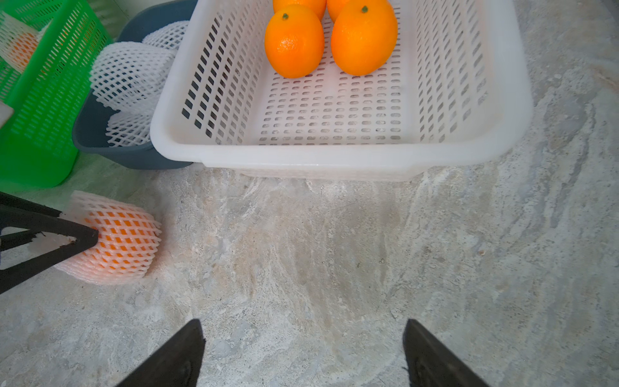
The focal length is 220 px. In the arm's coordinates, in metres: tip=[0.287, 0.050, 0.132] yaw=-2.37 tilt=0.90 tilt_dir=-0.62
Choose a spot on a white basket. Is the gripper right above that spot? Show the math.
White basket: pixel (443, 106)
Where the gripper would land: (329, 317)
Offset right in the picture ~ 0.114 m
Offset up in the picture ~ 0.159 m
Picture right, in the arm's axes = (cos(yaw), sin(yaw)) = (cos(-2.37), sin(-2.37)) = (-0.717, -0.697)
Picture up, in the arm's axes = (-sin(yaw), cos(yaw)) = (0.697, -0.717)
Move = offset right * picture right + offset up * picture up = 0.114 * (-0.717, -0.697) + 0.159 * (0.697, -0.717) = (0.029, -0.193) m
New position = tip + move = (0.287, 0.050) + (0.029, -0.193) = (0.316, -0.143) m
Length of the move = sqrt(0.029**2 + (-0.193)**2) = 0.195 m
Lined up (within 0.02 m)? 0.195 >= 0.02, so no
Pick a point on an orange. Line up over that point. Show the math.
Orange: pixel (295, 35)
Where the gripper would land: (329, 317)
Offset right in the picture ~ -0.018 m
Offset up in the picture ~ 0.278 m
Picture right, in the arm's axes = (cos(yaw), sin(yaw)) = (cos(-2.37), sin(-2.37)) = (-0.717, -0.697)
Picture up, in the arm's axes = (-sin(yaw), cos(yaw)) = (0.697, -0.717)
Move = offset right * picture right + offset up * picture up = -0.018 * (-0.717, -0.697) + 0.278 * (0.697, -0.717) = (0.207, -0.187) m
New position = tip + move = (0.287, 0.050) + (0.207, -0.187) = (0.494, -0.137) m
Length of the move = sqrt(0.207**2 + (-0.187)**2) = 0.279 m
Lined up already (within 0.02 m)? 0.279 >= 0.02, so no
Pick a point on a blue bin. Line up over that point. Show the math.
Blue bin: pixel (140, 156)
Where the gripper would land: (329, 317)
Offset right in the picture ~ -0.217 m
Offset up in the picture ~ 0.164 m
Picture right, in the arm's axes = (cos(yaw), sin(yaw)) = (cos(-2.37), sin(-2.37)) = (-0.717, -0.697)
Picture up, in the arm's axes = (-sin(yaw), cos(yaw)) = (0.697, -0.717)
Move = offset right * picture right + offset up * picture up = -0.217 * (-0.717, -0.697) + 0.164 * (0.697, -0.717) = (0.270, 0.034) m
New position = tip + move = (0.287, 0.050) + (0.270, 0.034) = (0.557, 0.084) m
Length of the move = sqrt(0.270**2 + 0.034**2) = 0.272 m
Lined up already (within 0.02 m)? 0.272 >= 0.02, so no
